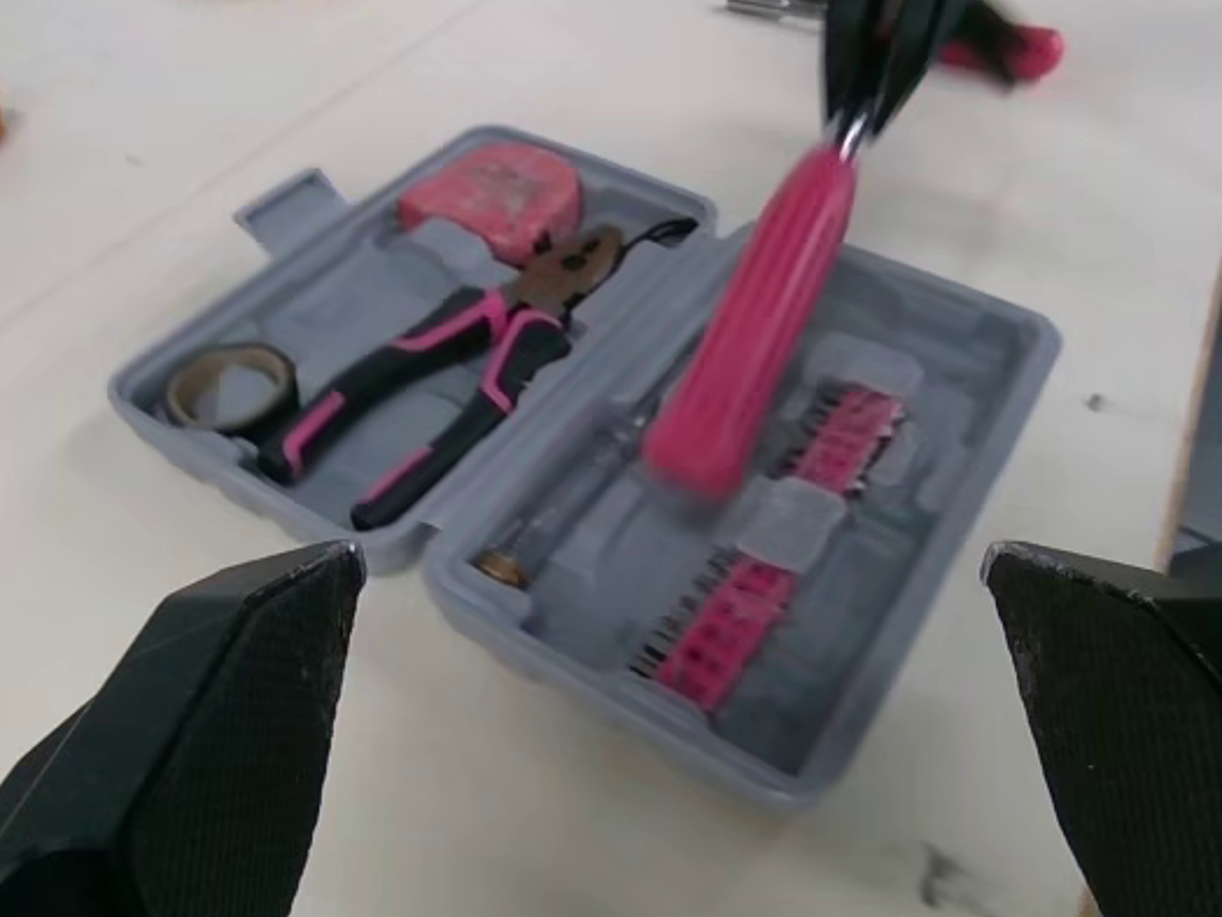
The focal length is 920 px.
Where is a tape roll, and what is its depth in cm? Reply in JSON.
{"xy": [220, 381], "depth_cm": 29.9}
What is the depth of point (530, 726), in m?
0.228
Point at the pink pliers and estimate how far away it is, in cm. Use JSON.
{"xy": [392, 372], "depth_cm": 29.4}
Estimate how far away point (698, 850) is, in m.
0.209
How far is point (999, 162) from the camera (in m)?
0.399
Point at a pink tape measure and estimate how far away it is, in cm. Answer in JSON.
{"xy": [474, 190], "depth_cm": 35.0}
